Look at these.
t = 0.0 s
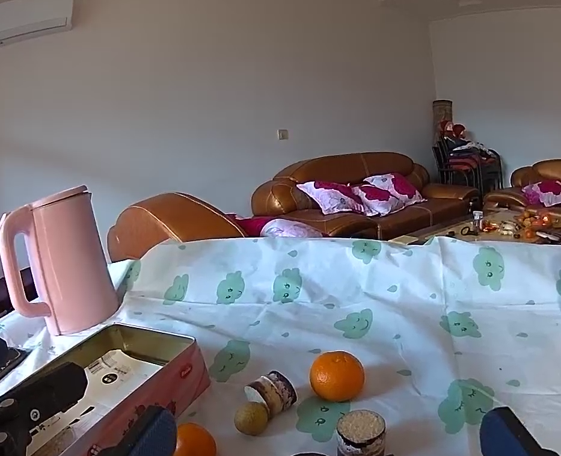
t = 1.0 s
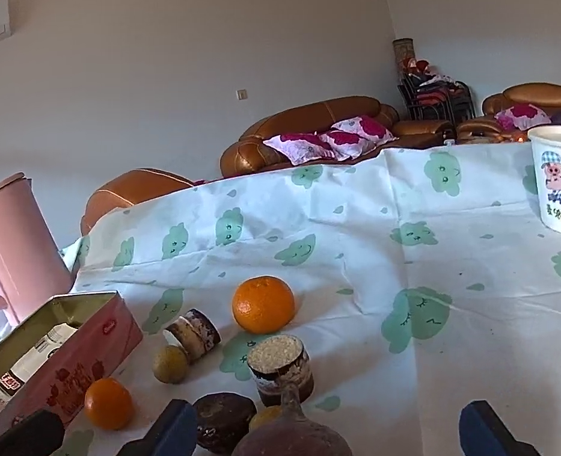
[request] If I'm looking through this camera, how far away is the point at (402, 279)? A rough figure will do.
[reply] 0.3 m.
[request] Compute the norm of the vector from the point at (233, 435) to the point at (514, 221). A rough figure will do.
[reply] 0.3 m.
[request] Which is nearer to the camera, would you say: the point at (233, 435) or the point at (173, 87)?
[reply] The point at (233, 435).
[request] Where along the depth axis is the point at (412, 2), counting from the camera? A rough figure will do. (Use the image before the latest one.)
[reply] 3.7 m.
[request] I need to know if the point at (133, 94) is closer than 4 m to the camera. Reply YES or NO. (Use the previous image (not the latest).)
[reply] YES.
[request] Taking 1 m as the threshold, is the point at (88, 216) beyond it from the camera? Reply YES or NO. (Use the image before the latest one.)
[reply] NO.
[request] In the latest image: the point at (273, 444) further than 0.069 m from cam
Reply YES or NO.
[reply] YES.
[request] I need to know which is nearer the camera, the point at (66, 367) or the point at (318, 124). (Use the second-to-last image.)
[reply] The point at (66, 367).
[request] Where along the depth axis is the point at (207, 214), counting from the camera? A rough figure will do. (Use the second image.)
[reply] 0.5 m.
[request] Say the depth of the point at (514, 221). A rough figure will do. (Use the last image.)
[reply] 0.3 m.
